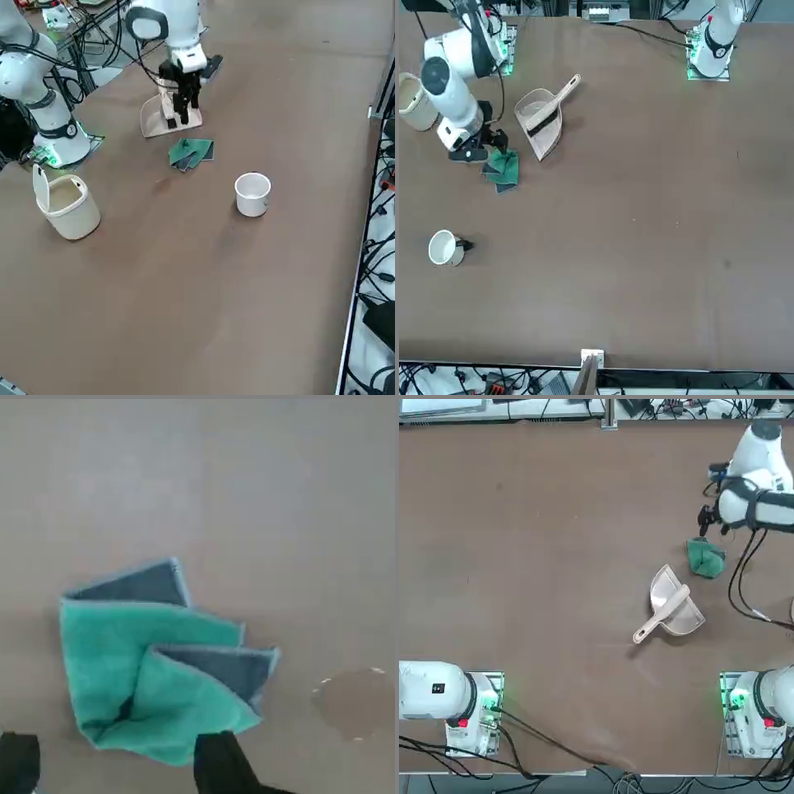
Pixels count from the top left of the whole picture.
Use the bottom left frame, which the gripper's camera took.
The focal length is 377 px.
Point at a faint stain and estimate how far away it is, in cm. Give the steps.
Position in the image: (360, 701)
Edges: (325, 721), (393, 682)
Size in pixels = sqrt((393 - 325)^2 + (721 - 682)^2) = 78 px
Physical size ≈ 6.1 cm
Distance from the camera = focal length * physical size / size in pixels = 377 * 6.1 / 78 = 29.5 cm
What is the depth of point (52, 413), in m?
0.256
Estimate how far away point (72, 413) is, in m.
0.256
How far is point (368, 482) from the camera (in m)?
0.264
